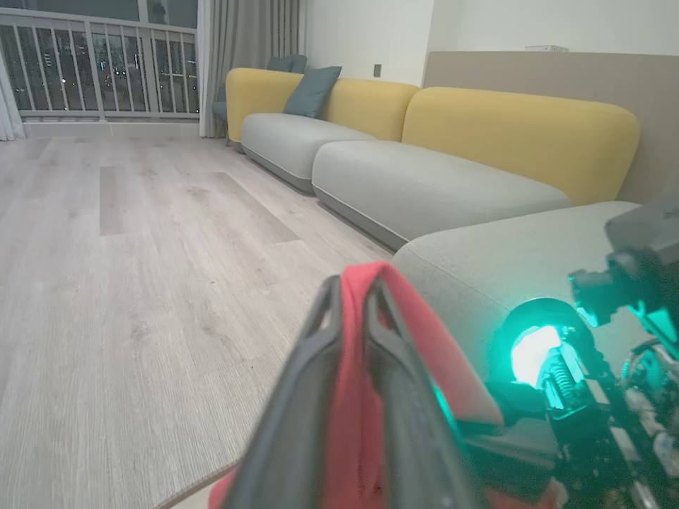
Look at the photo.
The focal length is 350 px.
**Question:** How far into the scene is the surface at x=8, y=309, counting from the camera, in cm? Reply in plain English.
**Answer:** From where the picture was taken, the surface at x=8, y=309 is about 101 cm away.

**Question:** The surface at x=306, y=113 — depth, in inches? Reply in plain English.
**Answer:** The surface at x=306, y=113 sits 109 in from the camera.

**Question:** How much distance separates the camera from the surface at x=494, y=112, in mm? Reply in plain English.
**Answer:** The distance between the lens and the surface at x=494, y=112 is 1590 mm.

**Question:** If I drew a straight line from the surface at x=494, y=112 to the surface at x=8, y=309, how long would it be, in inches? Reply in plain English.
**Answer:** A string stretched from the surface at x=494, y=112 to the surface at x=8, y=309 would measure 78 in.

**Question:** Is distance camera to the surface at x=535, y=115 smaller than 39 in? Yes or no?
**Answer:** No.

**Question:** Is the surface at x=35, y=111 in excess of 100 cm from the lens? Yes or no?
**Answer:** Yes.

